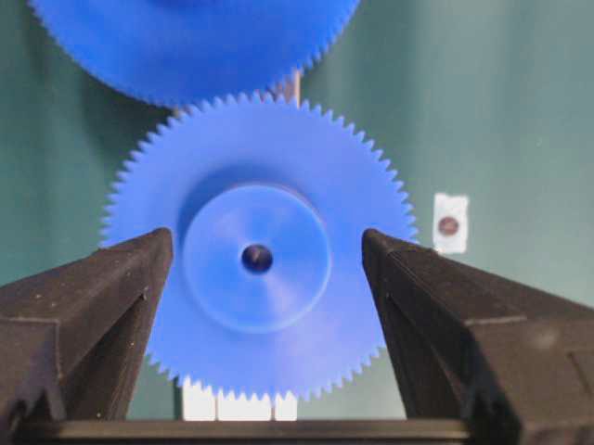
Given the point at [182, 388] and the small gear located at [258, 255], return the one closer to the camera. Use a full sentence.
Answer: Of the small gear located at [258, 255] and the point at [182, 388], the one nearer the lens is the small gear located at [258, 255].
What's the depth to the point at [42, 210]? Use centimeters. Roughly is fine. Use a full sentence.
Answer: The point at [42, 210] is at a depth of 32cm.
Say the depth of the point at [120, 202]. Use centimeters. Roughly is fine. Use a full sentence.
Answer: The point at [120, 202] has a depth from the camera of 25cm.
How far is the point at [257, 167] from where the picture was taken? Use centimeters. Roughly is fine. Use a full sentence.
Answer: Judging by eye, the point at [257, 167] is 25cm from the camera.
